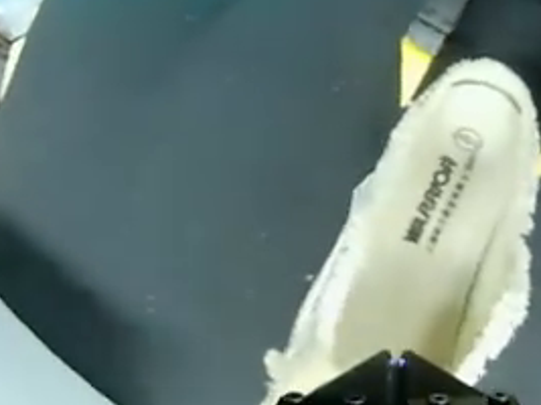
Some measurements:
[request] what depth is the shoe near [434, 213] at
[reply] 20.9 cm
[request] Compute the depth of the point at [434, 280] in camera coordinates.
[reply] 20.4 cm
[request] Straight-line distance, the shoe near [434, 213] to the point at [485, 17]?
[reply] 14.2 cm
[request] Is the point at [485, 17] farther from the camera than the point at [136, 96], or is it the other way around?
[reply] The point at [136, 96]
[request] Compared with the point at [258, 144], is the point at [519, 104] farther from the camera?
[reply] No
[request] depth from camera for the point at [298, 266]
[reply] 26.2 cm
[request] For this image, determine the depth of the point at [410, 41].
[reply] 20.7 cm
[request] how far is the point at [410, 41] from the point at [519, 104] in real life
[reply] 6.7 cm
